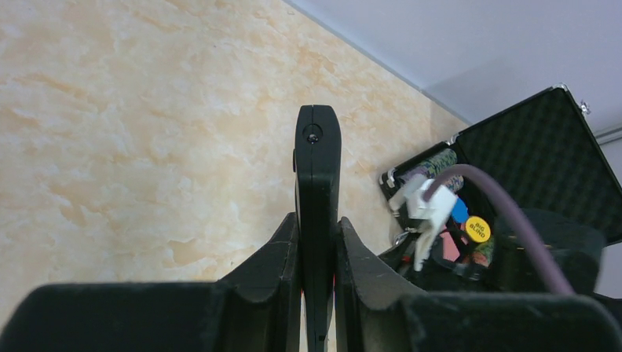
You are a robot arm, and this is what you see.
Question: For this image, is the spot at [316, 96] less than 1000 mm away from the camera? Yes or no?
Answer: yes

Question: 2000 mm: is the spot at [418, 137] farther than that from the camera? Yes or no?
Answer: no

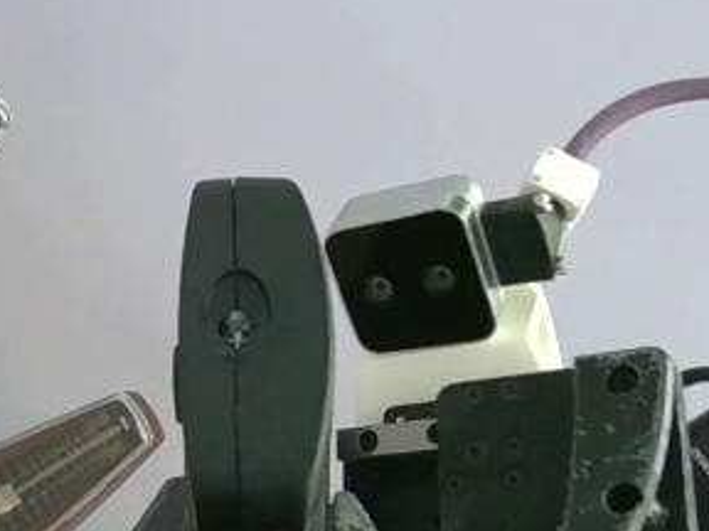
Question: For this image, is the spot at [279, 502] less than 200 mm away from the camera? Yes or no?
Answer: yes

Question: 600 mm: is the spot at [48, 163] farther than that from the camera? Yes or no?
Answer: yes

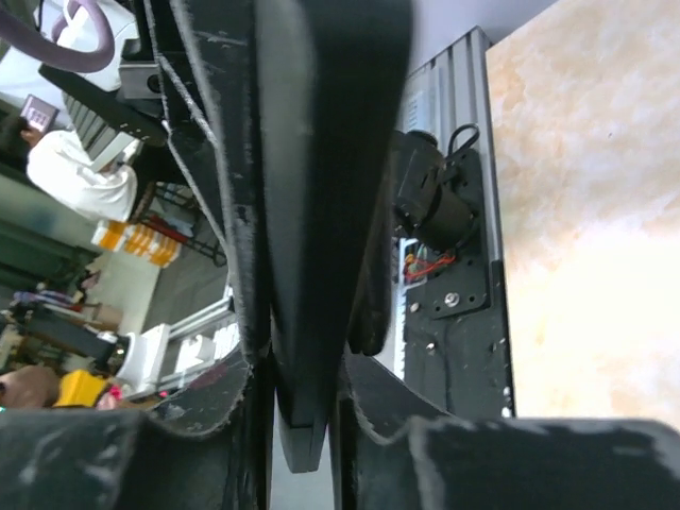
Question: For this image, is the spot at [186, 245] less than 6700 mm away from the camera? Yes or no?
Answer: yes

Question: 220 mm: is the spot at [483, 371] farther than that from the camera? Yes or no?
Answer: yes

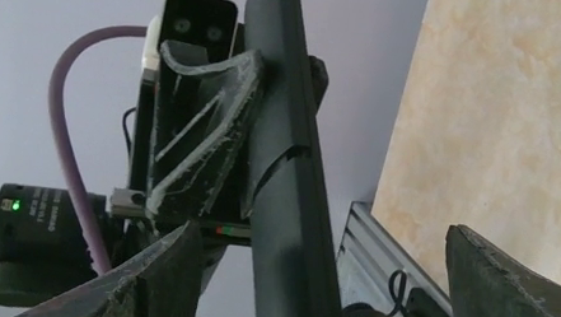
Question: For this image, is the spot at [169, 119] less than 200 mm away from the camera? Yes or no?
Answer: no

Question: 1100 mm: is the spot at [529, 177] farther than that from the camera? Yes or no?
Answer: no

